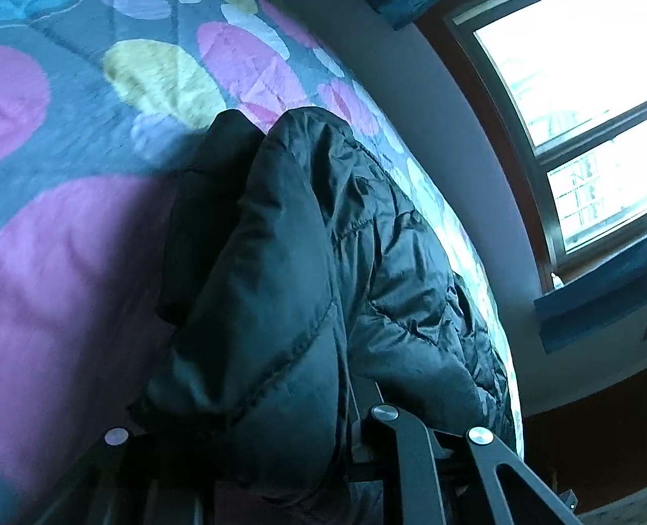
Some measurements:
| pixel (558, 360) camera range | 142.5cm |
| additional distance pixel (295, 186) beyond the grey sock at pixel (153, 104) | not found |
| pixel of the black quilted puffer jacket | (299, 273) |
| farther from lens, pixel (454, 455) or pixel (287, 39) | pixel (287, 39) |
